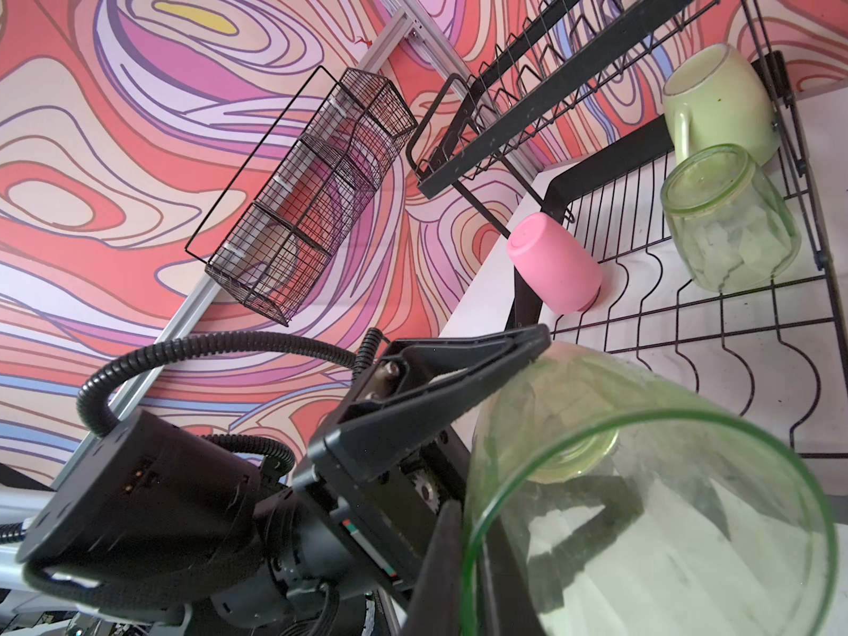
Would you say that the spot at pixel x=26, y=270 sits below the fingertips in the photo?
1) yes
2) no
2

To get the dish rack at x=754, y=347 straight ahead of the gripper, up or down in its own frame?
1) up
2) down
2

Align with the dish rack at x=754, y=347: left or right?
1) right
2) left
1

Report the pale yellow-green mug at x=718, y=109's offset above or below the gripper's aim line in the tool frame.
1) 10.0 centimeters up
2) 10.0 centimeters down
1

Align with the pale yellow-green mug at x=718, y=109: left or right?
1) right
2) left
1

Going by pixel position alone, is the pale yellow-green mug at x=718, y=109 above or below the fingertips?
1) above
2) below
1

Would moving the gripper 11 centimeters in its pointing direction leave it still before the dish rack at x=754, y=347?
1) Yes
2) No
1

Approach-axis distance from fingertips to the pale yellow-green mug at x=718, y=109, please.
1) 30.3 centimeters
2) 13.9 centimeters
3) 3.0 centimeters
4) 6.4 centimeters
1

